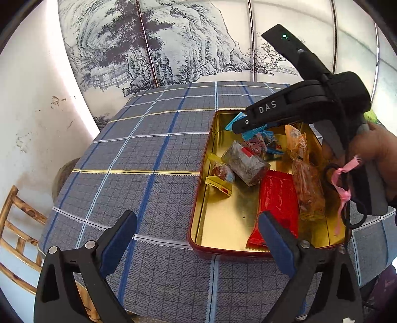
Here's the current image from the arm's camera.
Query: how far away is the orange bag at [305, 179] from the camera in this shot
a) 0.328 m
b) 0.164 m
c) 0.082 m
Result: b
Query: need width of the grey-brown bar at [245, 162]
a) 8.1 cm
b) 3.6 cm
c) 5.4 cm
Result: b
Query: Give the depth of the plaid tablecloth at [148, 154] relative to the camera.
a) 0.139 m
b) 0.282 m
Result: b
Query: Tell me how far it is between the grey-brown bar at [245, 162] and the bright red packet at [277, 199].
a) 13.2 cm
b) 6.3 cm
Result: b
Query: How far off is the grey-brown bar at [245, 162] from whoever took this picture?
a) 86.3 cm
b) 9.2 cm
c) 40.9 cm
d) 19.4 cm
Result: d
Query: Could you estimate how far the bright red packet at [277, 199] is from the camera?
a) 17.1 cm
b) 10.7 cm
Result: a
